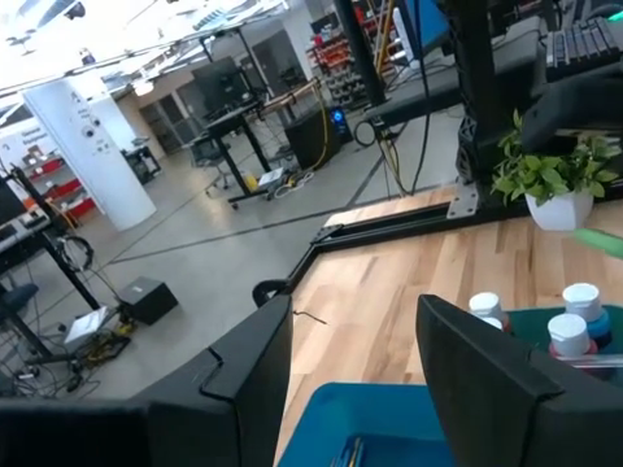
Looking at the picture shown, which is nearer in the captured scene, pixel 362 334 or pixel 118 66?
pixel 362 334

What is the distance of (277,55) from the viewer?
573.9cm

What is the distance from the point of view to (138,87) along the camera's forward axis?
5.577 meters

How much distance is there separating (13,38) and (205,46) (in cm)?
208.0

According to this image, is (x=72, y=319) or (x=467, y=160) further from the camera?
(x=72, y=319)

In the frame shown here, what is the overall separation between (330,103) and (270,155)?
105.3 centimetres

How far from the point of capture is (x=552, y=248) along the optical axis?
57.4 centimetres

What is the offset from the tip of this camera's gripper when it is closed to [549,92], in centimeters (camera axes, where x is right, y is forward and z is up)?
(12.7, 13.2, 10.2)

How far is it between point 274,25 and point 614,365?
20.301ft

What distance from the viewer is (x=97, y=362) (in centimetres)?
299.4

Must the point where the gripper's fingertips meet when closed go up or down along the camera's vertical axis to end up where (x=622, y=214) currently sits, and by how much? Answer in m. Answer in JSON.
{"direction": "up", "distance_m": 0.046}

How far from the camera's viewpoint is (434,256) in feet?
2.274

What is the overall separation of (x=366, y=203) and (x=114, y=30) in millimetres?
4113

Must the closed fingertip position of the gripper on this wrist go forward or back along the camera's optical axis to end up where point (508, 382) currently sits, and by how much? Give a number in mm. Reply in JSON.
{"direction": "back", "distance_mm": 45}

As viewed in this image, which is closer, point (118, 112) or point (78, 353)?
point (78, 353)

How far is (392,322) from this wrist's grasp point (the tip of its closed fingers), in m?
0.503

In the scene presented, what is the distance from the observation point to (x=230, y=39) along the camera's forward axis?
5.716 metres

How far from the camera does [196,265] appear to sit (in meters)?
3.928

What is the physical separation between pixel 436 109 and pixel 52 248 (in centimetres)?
307.1

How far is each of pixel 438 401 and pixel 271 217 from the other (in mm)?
4164

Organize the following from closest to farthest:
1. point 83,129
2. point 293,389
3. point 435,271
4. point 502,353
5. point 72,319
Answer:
point 502,353
point 293,389
point 435,271
point 72,319
point 83,129

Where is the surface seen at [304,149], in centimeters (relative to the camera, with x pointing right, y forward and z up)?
(-8.3, 507.7, 100.7)

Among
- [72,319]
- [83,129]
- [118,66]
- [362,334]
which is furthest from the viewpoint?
[118,66]

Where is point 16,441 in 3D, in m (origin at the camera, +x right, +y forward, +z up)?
(-0.025, 0.036, -0.018)

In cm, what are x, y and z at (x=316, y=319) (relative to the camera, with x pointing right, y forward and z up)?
(0.8, 68.1, -14.0)

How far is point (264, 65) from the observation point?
5.705 metres

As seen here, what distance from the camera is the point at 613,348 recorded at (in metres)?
0.346
